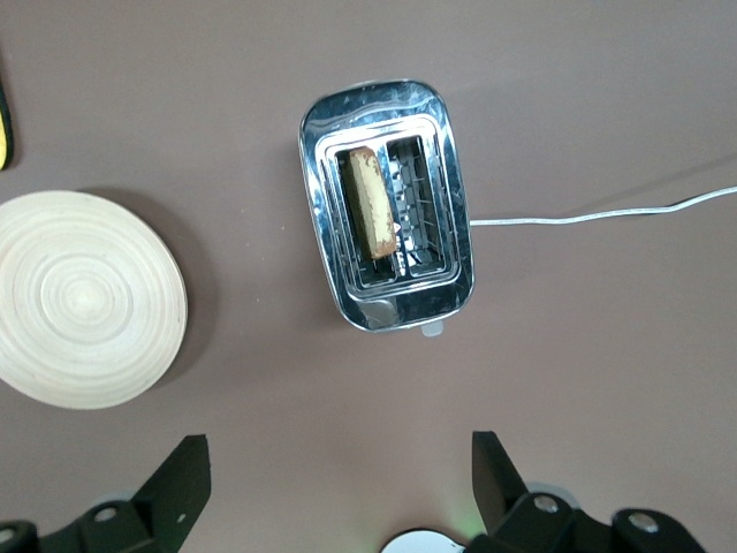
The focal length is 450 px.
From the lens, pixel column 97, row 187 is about 600 mm away.
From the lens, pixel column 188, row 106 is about 580 mm away.
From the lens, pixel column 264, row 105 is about 583 mm away.
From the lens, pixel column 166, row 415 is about 667 mm away.
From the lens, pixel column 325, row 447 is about 685 mm away.
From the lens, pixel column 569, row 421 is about 692 mm away.
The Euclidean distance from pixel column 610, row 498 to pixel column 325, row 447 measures 476 mm.
